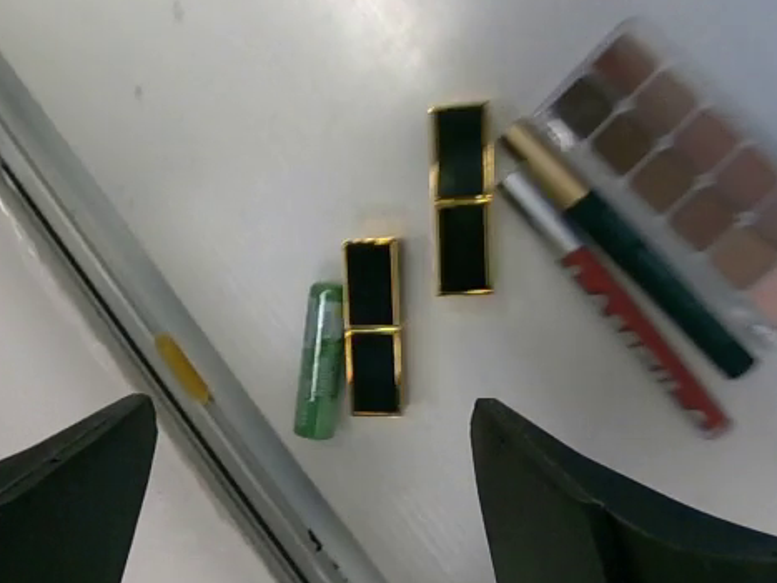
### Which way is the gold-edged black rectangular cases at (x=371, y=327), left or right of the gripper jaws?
right

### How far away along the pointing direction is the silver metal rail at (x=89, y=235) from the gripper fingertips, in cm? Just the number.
15.9

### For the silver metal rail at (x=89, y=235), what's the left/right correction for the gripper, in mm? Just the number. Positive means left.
+117

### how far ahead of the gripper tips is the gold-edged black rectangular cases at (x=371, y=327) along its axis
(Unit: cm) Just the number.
9.4

